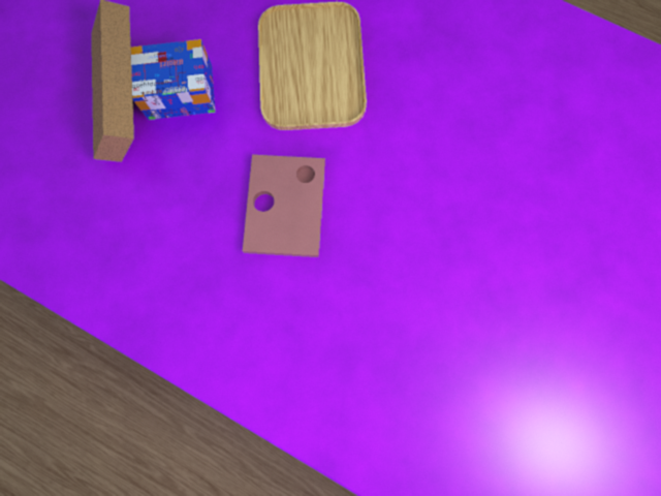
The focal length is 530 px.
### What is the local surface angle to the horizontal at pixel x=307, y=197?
0 degrees

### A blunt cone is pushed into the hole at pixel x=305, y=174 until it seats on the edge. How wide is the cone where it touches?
1 inch

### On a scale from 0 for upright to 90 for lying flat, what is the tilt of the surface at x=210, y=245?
90 degrees

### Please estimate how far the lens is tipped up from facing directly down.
13 degrees

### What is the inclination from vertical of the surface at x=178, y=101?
0 degrees

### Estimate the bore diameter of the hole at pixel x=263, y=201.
1 inch

